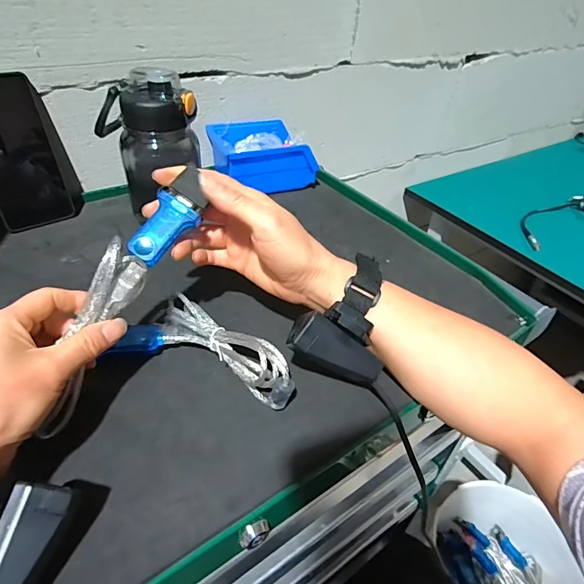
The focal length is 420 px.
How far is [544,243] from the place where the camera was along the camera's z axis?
78.4cm

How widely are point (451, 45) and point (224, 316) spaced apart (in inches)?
29.02

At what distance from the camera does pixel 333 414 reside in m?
0.33

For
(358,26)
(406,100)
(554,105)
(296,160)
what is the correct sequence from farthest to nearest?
(554,105) → (406,100) → (358,26) → (296,160)

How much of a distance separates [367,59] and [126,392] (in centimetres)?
65.6

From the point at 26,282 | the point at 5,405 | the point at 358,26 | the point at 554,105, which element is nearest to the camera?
the point at 5,405

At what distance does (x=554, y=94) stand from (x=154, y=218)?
1.24m

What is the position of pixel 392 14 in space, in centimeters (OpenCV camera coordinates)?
(16.5, -45.6, 68.1)

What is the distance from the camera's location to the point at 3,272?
43.9 cm

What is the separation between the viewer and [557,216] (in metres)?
0.89

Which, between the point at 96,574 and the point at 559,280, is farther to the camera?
the point at 559,280

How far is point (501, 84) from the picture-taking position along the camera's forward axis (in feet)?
3.13

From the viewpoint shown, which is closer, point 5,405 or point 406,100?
point 5,405

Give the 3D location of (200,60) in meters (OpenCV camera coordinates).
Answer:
(-0.120, -0.307, 0.551)

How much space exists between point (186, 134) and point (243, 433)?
0.35 meters

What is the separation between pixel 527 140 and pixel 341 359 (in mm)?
1174

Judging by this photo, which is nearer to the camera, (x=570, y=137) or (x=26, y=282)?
(x=26, y=282)

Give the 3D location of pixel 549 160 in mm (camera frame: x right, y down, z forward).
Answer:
(807, -413, 1292)

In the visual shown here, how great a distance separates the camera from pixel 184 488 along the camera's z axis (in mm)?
271

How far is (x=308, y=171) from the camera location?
0.60m

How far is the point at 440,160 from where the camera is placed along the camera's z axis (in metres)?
0.97

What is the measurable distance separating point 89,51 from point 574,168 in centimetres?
135.4

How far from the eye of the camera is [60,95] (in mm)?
483
